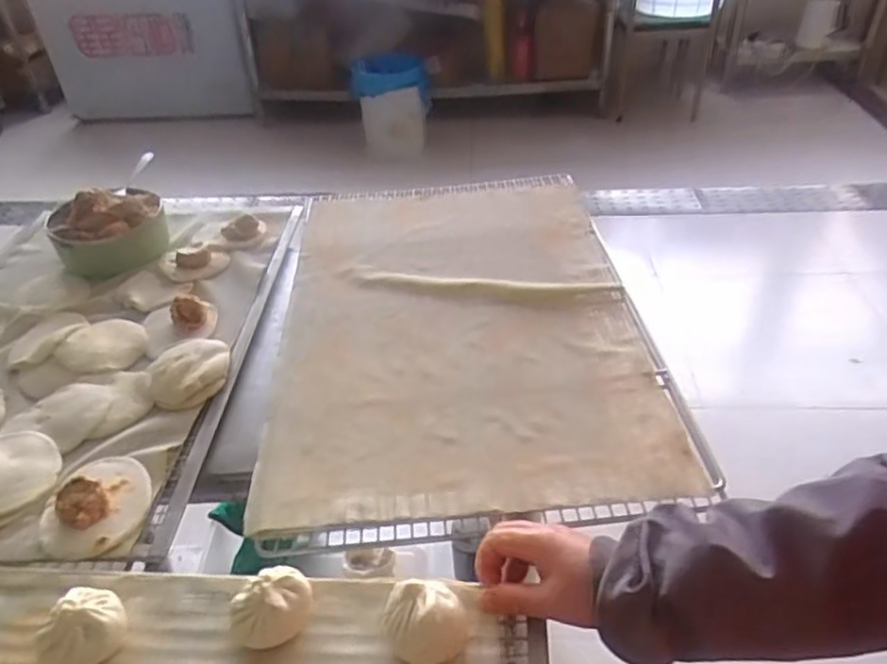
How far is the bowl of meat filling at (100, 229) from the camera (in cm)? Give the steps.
Edge pixels: (46, 231), (169, 231)
Actual span ≈ 16.5 cm
Span in the image = 169 - 46 = 123 px
Focal length ≈ 670 px
Distance from the camera = focal length · actual span / span in the image = 670 · 16.5 / 123 = 89.9 cm
